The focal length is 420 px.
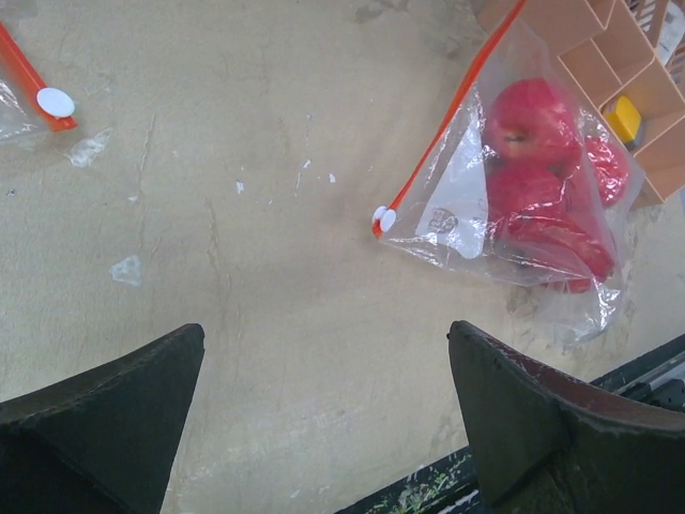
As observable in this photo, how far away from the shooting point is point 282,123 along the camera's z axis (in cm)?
29.3

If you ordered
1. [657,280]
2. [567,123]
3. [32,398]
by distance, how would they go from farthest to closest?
[657,280], [567,123], [32,398]

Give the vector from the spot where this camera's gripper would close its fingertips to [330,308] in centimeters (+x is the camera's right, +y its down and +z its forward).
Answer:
(-0.4, 0.9, 14.8)

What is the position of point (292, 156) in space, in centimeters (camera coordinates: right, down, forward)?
(-3.9, -7.3, 29.5)

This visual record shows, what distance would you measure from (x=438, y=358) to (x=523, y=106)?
224 millimetres

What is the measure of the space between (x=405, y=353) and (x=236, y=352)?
0.134 meters

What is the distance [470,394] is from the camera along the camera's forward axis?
0.412 feet

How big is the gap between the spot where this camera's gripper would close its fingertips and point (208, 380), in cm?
13.4

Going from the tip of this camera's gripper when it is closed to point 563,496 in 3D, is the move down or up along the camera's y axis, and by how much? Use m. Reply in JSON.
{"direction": "down", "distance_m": 0.017}

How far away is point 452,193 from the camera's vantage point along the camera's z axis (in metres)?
0.315

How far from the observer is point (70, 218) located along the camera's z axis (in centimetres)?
22.1

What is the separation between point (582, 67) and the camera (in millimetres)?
443

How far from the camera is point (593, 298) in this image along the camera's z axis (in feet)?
1.134

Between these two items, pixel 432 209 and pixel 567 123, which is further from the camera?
pixel 567 123

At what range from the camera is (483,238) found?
0.306 meters

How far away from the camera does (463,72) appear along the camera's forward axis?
0.403 metres

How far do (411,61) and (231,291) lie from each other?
0.845 ft

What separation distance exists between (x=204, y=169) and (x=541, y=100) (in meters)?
0.278

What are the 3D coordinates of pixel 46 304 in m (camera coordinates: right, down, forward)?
(-0.155, 0.023, 0.211)

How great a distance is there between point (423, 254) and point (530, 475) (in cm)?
20.7

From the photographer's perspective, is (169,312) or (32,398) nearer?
(32,398)

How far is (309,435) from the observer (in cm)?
27.8

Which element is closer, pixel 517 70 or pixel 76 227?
pixel 76 227

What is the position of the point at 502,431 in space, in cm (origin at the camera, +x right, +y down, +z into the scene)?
(3.8, 4.1, 10.1)

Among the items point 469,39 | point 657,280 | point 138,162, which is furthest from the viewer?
point 657,280

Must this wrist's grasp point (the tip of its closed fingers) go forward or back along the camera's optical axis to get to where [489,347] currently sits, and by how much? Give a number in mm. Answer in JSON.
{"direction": "back", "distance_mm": 36}

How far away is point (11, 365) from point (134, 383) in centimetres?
15.5
